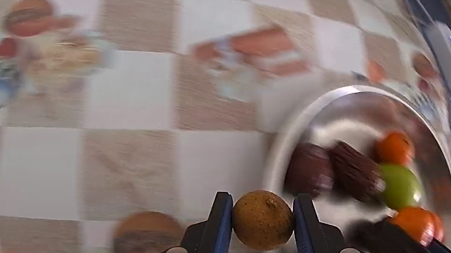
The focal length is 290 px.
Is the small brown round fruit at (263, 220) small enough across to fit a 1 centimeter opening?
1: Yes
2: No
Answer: 2
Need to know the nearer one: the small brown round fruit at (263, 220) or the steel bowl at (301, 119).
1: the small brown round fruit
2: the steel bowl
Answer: 1
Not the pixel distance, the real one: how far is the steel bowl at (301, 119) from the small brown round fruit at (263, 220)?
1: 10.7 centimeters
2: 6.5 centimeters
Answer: 1
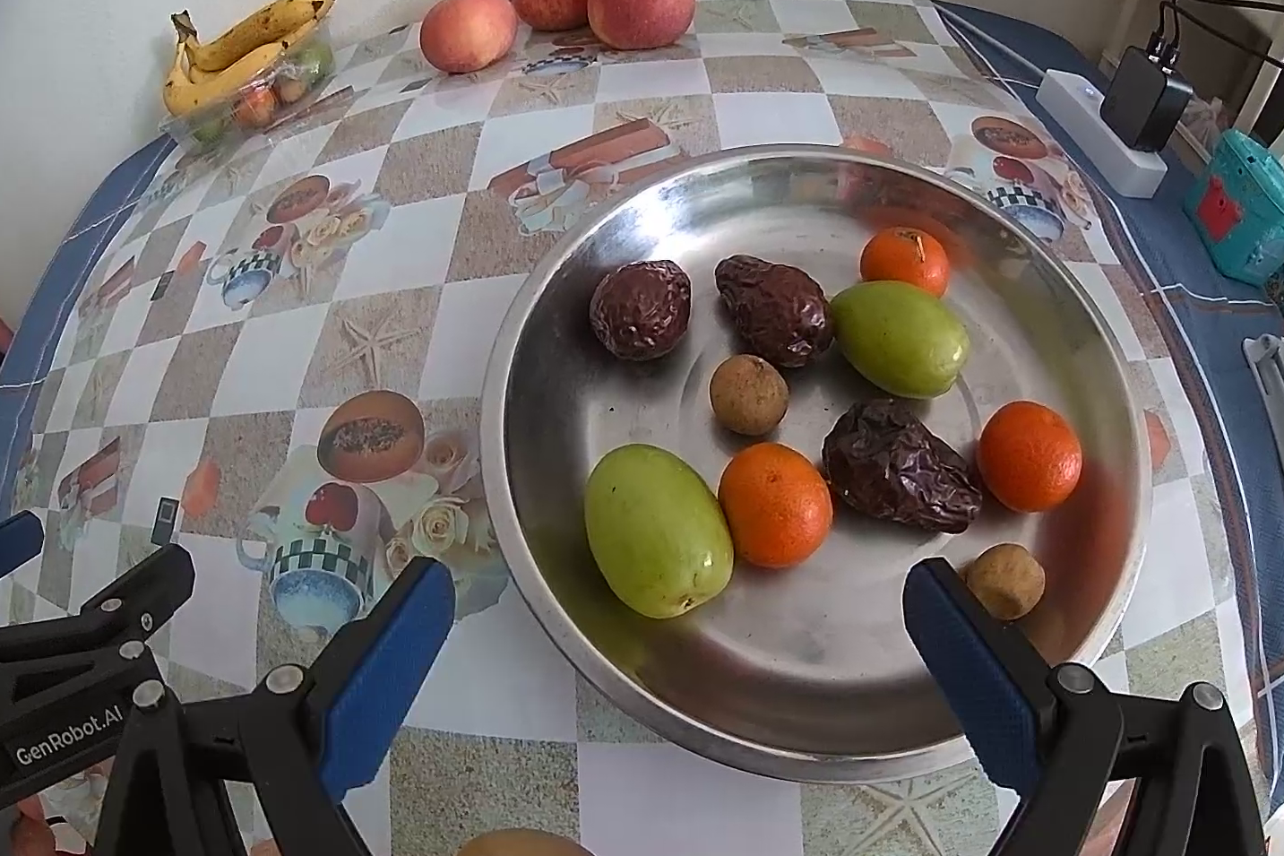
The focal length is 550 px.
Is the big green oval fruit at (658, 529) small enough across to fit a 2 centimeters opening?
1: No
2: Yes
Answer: 1
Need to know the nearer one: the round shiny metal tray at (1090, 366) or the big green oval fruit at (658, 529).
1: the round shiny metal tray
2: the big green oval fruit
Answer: 2
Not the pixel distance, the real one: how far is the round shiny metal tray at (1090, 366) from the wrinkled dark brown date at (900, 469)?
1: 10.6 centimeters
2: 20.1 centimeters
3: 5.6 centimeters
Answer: 1
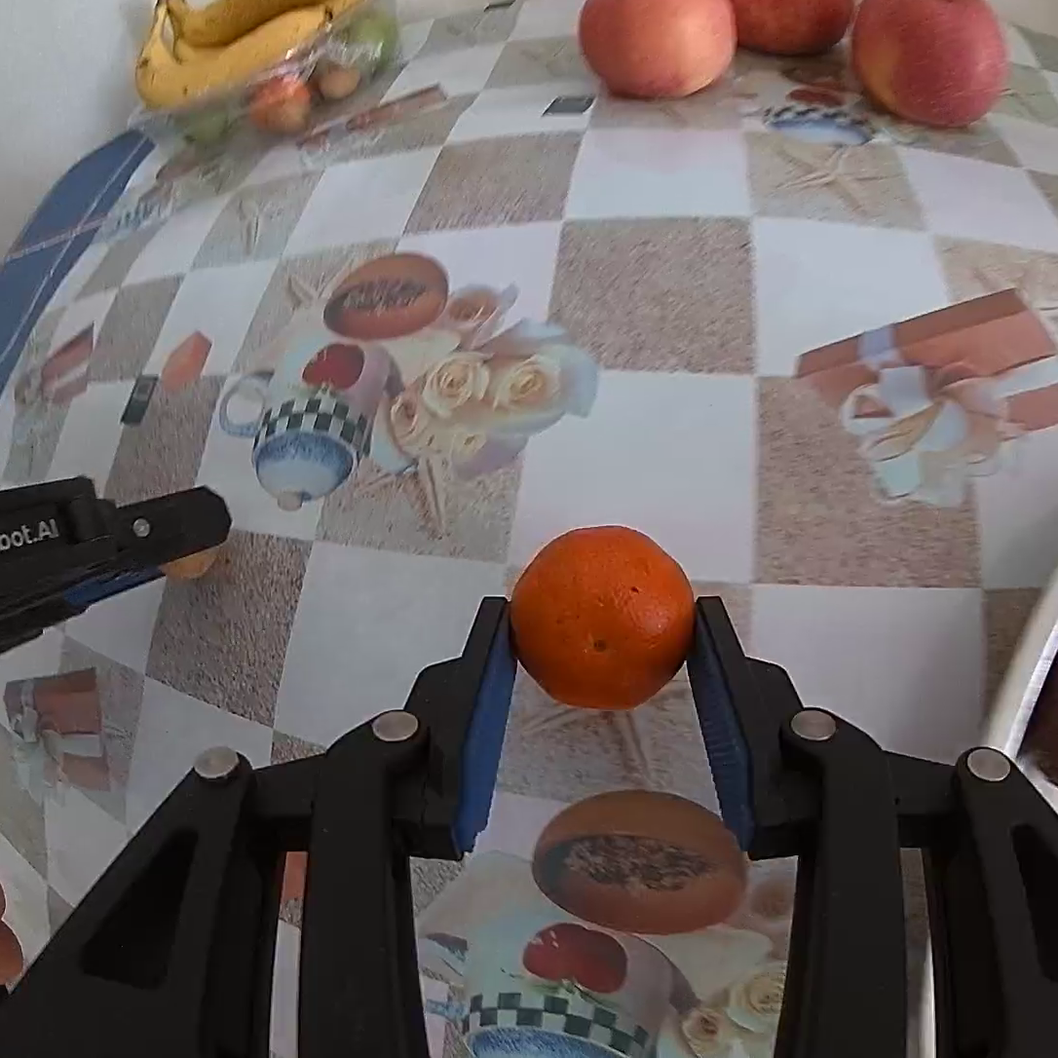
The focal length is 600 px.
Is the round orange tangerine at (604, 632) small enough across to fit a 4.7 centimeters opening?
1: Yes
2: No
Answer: 1
